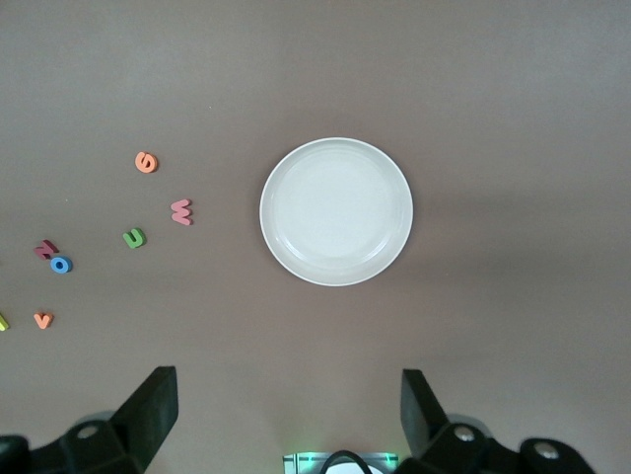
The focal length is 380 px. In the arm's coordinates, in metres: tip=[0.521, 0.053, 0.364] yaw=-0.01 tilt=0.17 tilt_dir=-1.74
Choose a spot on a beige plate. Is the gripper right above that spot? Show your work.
Beige plate: at (336, 211)
Where the gripper would land: (313, 207)
Error right in the image ≈ 0.031 m
Error up in the image ≈ -0.006 m
Image right, in the arm's axes = (cos(yaw), sin(yaw)) = (cos(-0.01), sin(-0.01)) = (1.000, -0.010)
Image up, in the arm's axes = (-sin(yaw), cos(yaw)) = (0.010, 1.000)
Move = error right · image right + error up · image up = 0.031 · (1.000, -0.010) + (-0.006) · (0.010, 1.000) = (0.031, -0.006) m
Goal = tip + move = (0.521, 0.053) + (0.031, -0.006) = (0.552, 0.047) m
Length of the move = √(0.031² + (-0.006)²) = 0.032 m
Lined up (within 0.02 m)? 0.032 ≥ 0.02, so no
